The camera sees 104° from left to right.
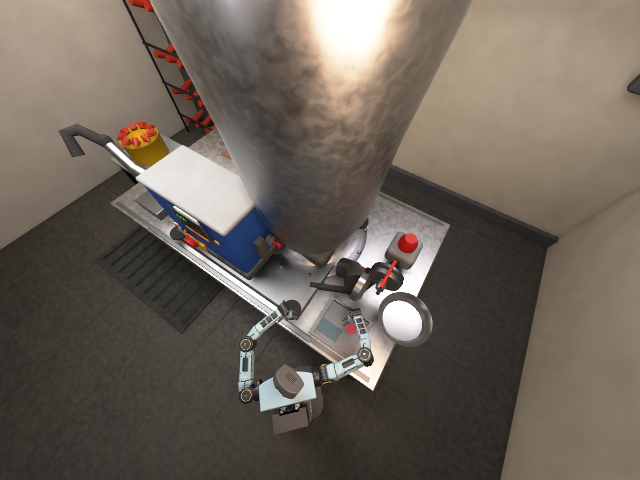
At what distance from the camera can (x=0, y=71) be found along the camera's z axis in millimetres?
2556

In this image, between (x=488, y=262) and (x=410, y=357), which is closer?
(x=410, y=357)

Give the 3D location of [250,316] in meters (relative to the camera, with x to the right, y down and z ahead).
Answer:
(-0.798, 0.878, 2.859)

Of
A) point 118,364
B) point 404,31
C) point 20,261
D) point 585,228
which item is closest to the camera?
point 404,31

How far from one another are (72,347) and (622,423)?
4689 millimetres

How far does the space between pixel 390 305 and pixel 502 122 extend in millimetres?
2375

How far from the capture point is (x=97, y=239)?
3.331m

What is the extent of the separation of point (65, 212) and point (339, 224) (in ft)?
13.934

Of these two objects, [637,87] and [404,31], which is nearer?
[404,31]

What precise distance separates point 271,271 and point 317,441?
1.640 meters

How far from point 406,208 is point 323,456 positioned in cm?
247.6

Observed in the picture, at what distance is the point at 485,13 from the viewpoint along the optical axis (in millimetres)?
2189

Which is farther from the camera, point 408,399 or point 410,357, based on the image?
point 410,357

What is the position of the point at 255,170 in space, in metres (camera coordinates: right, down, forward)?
(-0.307, -0.331, 1.187)

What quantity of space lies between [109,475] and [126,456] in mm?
158

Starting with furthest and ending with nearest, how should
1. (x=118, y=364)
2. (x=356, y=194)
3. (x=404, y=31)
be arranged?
(x=118, y=364) > (x=356, y=194) > (x=404, y=31)

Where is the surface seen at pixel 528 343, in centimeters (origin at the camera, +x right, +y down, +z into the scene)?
(230.8, 114.6, 275.7)

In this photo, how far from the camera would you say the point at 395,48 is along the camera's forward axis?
0.685 metres

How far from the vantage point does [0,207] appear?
3.034m

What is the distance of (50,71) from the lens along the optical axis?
284.4 cm

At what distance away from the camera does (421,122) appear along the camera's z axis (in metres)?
3.186

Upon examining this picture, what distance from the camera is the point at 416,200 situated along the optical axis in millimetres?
3785

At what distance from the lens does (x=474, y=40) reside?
7.725 ft
